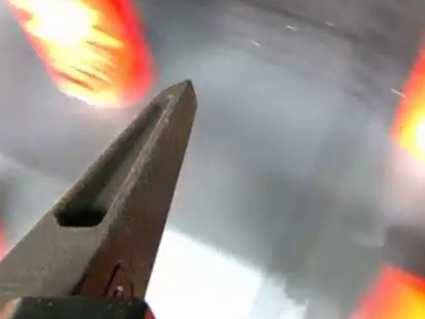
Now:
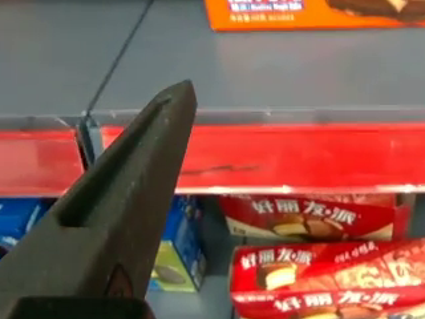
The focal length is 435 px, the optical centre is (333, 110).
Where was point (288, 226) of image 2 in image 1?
out of view
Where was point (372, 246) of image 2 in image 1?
out of view
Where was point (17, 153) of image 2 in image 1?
out of view
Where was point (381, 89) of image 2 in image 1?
out of view
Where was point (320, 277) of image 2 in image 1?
out of view
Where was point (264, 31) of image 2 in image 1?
out of view
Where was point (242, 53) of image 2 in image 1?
out of view
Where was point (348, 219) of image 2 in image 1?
out of view
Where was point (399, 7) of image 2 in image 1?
out of view
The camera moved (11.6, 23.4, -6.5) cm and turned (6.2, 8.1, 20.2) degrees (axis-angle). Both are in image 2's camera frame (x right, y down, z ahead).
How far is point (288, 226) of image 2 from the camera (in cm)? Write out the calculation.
Same point in image 1: out of view, so can't triangulate
Depth: about 60.5 cm
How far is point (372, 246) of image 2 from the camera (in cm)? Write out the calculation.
Same point in image 1: out of view, so can't triangulate
Depth: about 51.7 cm
